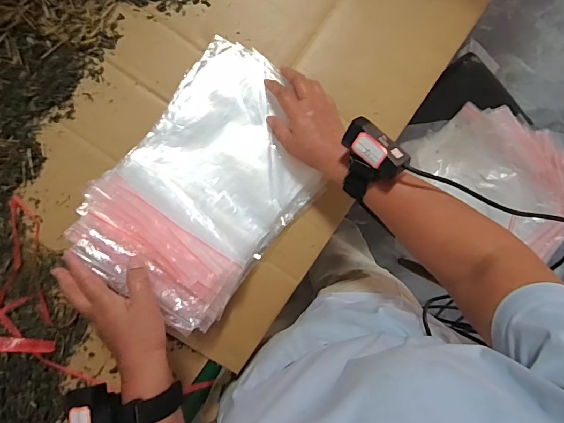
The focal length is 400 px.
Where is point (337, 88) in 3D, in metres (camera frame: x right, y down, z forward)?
(0.078, -0.173, 0.551)

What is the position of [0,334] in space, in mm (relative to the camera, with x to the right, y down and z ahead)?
(-340, 150, 511)

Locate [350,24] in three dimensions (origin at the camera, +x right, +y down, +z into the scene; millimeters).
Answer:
(96, -261, 548)

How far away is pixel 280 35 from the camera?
543 millimetres

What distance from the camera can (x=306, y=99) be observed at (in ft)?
1.575

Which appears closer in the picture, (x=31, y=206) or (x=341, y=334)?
(x=341, y=334)

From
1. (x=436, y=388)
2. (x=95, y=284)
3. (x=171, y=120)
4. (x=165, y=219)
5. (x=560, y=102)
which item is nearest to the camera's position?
(x=436, y=388)

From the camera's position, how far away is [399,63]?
54.1 cm

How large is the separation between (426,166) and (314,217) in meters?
0.438

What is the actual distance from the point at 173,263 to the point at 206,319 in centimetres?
8.4

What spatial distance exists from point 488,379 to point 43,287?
1.707 feet

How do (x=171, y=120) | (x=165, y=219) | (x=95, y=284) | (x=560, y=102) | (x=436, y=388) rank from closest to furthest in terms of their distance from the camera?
(x=436, y=388) < (x=95, y=284) < (x=165, y=219) < (x=171, y=120) < (x=560, y=102)

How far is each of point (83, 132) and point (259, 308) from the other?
0.322 m

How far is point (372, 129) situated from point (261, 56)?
0.212 m

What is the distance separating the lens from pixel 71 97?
1.732 feet

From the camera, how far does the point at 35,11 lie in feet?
1.689

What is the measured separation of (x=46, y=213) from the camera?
0.521m

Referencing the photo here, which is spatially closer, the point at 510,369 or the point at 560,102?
the point at 510,369

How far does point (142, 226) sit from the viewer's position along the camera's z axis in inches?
18.07

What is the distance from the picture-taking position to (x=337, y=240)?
2.756ft

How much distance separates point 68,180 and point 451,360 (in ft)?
1.599

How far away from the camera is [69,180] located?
0.525m

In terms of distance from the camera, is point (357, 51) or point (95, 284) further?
point (357, 51)
